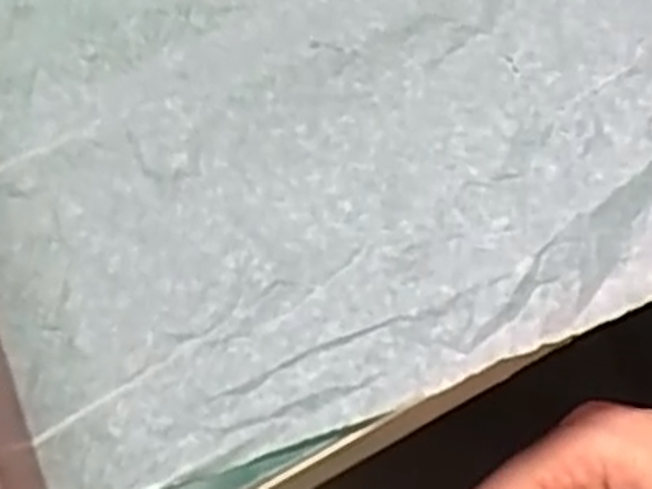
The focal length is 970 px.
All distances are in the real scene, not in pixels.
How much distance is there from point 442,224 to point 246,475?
0.072 metres

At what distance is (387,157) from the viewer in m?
0.239

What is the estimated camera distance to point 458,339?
0.697ft

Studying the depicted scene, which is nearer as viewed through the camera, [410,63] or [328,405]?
[328,405]

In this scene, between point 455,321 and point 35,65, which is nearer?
point 455,321

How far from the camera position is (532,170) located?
23.0 centimetres

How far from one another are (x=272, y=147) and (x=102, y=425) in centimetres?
7.8

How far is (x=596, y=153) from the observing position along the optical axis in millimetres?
231

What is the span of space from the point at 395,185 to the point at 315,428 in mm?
63

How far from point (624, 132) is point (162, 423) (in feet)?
0.421

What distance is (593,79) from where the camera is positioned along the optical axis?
0.786ft

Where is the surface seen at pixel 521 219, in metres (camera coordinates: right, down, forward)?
(0.046, -0.006, 0.224)

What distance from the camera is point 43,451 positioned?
208 mm

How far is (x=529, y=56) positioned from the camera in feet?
0.813

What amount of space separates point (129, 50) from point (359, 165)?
7.1 cm

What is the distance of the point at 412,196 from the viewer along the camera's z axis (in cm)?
23.0

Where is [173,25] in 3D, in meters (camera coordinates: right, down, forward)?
(-0.041, -0.058, 0.258)

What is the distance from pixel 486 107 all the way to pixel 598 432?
0.285 feet

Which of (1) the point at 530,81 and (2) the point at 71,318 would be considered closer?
(2) the point at 71,318

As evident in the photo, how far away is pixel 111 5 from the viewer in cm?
26.4

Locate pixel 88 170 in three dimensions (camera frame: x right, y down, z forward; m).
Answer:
(-0.058, -0.018, 0.237)
